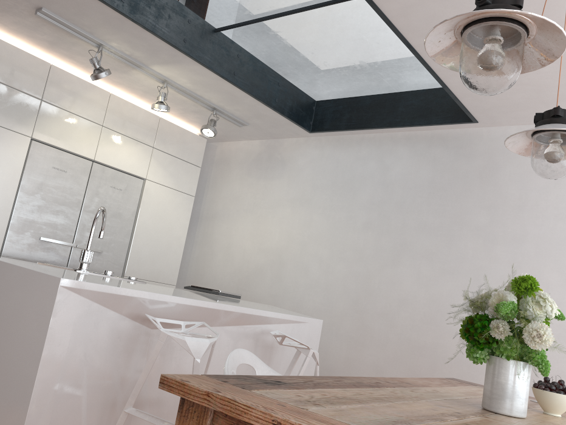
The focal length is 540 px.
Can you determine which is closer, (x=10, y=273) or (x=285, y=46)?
(x=10, y=273)

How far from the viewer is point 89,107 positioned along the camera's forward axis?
451 cm

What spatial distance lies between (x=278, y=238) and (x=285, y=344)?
1.90m

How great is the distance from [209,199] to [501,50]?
4.52m

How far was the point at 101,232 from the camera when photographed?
10.9 feet

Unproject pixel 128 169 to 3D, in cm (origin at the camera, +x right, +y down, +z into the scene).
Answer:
(-140, -39, 484)

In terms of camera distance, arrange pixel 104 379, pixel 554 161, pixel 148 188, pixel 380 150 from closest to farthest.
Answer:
pixel 554 161 < pixel 104 379 < pixel 380 150 < pixel 148 188

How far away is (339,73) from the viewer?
4324 millimetres

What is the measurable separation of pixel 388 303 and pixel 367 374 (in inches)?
22.5

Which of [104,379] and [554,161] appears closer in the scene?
[554,161]

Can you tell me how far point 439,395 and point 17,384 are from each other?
1727 mm

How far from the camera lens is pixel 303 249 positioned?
4837mm

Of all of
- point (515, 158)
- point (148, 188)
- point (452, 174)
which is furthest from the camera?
point (148, 188)

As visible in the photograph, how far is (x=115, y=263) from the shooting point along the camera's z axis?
15.7 ft

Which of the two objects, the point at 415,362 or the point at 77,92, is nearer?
the point at 415,362

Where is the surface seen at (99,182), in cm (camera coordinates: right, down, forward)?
(-159, -26, 463)

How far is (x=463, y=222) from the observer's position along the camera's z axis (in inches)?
158

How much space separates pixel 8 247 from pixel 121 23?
6.23ft

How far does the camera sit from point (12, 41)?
13.4 feet

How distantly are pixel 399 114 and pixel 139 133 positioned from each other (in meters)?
2.32

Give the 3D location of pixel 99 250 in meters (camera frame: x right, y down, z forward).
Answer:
(-1.59, 0.33, 4.62)

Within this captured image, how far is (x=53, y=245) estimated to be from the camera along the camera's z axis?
4.32 meters

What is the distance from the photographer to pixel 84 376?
98.1 inches
